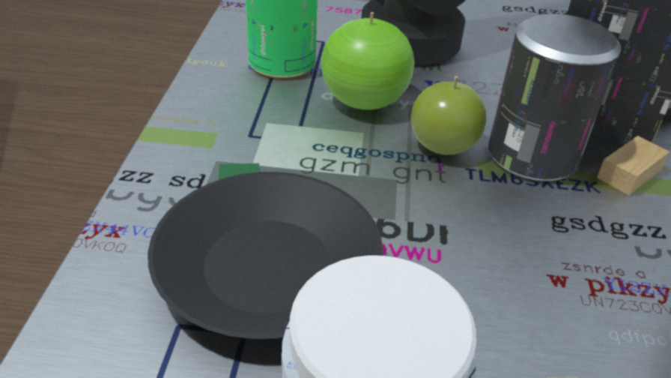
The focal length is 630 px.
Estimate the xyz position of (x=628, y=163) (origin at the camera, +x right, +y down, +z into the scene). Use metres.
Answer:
(0.228, -0.019, 0.492)

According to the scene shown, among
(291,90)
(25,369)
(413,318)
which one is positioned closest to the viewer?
(413,318)

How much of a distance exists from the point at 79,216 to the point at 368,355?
1.697 m

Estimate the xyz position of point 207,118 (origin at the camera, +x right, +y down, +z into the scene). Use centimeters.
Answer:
(-11.0, -6.1, 54.7)

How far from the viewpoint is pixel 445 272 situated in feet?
1.379

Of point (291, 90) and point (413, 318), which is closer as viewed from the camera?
point (413, 318)

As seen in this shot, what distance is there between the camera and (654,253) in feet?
1.457

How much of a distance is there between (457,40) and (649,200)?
0.248 metres

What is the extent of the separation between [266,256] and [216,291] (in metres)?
0.043

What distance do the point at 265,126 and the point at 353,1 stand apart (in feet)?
0.925

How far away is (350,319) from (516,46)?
0.284m

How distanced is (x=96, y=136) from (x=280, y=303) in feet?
6.085

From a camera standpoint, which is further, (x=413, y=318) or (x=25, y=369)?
(x=25, y=369)

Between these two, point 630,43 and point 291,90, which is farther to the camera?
point 291,90

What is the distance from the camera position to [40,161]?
6.418 ft

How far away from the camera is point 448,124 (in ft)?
1.593

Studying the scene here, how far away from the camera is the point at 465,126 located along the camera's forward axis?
19.15 inches

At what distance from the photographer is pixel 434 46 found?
2.042ft

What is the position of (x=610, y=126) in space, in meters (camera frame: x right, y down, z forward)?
(0.236, -0.054, 0.543)

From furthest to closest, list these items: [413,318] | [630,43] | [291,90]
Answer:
[291,90] > [630,43] > [413,318]

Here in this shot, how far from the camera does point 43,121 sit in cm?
212.0

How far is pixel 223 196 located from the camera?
17.46 inches

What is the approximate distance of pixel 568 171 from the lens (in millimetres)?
496
